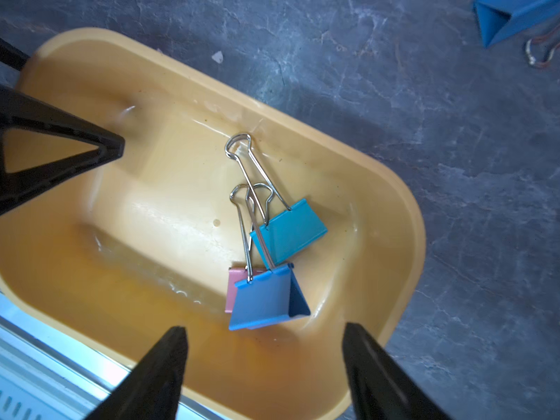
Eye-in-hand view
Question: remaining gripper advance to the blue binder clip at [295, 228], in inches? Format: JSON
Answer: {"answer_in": 3.7}

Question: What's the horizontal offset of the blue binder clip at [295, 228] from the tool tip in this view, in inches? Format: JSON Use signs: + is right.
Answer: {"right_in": 1.0}

